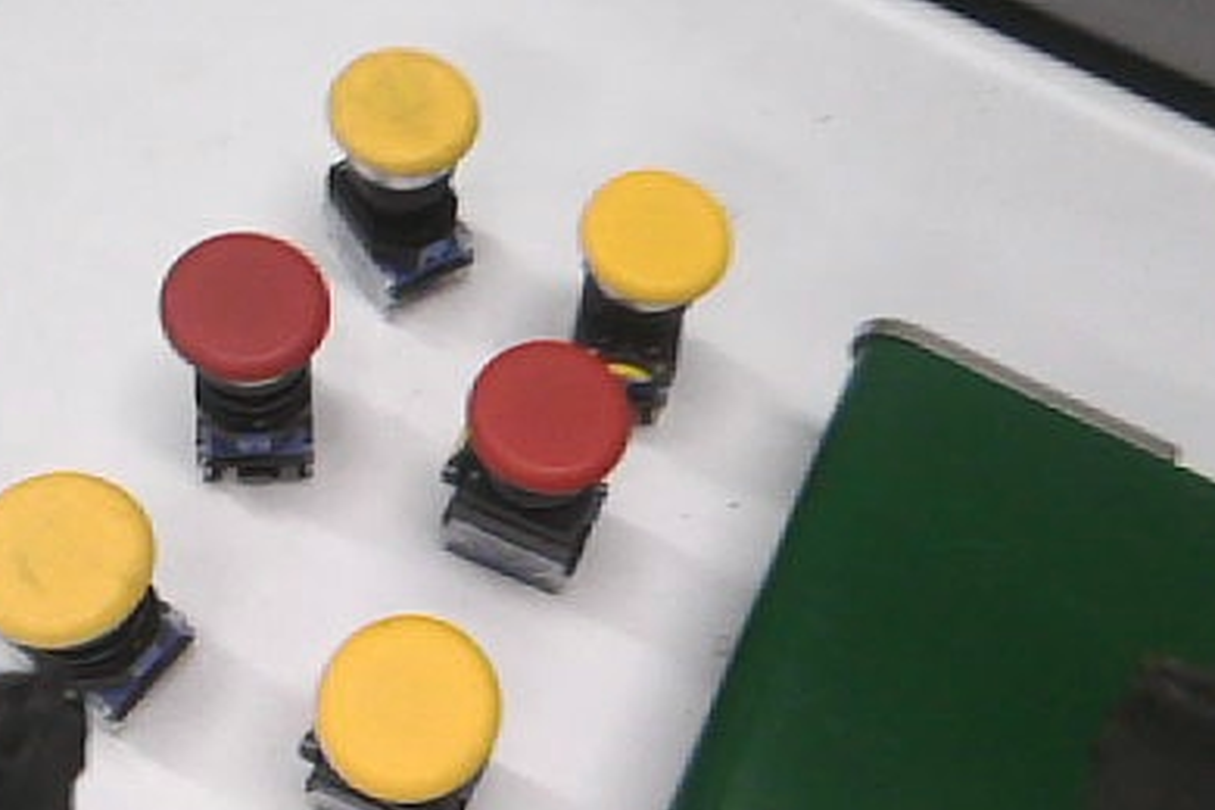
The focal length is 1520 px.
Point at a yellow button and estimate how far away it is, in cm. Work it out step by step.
Position in the image: (406, 711)
Edge pixels: (318, 686), (489, 762)
Apparent span = √((489 - 318)² + (762 - 686)²) = 187 px
True span ≈ 3.8 cm
Depth = focal length × true span / apparent span = 1520 × 3.8 / 187 = 30.9 cm
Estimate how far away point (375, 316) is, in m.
0.44
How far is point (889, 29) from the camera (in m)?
0.51
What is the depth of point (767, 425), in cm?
44.0
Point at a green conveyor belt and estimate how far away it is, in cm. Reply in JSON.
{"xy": [1070, 711], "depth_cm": 34.2}
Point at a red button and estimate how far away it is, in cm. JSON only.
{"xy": [546, 415], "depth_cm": 34.9}
